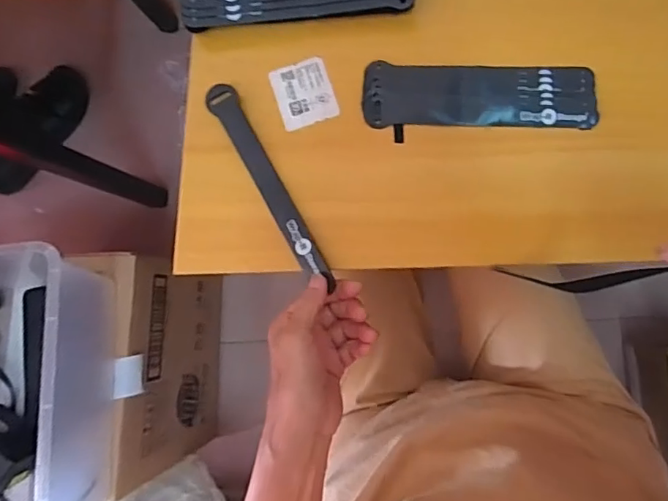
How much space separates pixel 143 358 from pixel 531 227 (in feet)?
1.67

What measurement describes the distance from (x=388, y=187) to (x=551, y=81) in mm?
170

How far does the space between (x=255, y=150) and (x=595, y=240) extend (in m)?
0.29

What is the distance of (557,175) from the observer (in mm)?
407

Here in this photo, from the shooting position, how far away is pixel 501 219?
42.0 centimetres

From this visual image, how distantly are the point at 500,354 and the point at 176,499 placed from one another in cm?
46.8

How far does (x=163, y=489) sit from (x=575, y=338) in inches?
22.35

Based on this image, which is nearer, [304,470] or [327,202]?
[304,470]

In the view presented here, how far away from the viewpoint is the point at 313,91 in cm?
45.2

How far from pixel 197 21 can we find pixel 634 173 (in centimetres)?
39.6

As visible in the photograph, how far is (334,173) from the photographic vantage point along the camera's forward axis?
44.0 cm

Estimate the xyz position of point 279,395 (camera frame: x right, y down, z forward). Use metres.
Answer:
(-0.032, 0.093, 0.370)

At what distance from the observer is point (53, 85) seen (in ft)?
3.52

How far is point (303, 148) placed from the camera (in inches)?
17.53

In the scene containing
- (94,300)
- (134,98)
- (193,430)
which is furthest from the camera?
(134,98)

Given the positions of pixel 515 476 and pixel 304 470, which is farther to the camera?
pixel 304 470

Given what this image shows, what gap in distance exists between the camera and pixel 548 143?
40.9cm

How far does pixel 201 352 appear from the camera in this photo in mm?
890

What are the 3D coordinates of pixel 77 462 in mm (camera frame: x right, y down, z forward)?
(-272, 225, 663)

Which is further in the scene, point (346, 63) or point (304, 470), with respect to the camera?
point (346, 63)

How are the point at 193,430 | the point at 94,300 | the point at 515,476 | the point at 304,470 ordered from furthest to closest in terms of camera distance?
the point at 193,430, the point at 94,300, the point at 304,470, the point at 515,476

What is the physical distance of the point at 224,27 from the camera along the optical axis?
1.513 feet

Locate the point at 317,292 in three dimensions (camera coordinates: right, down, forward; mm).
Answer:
(-9, 29, 411)
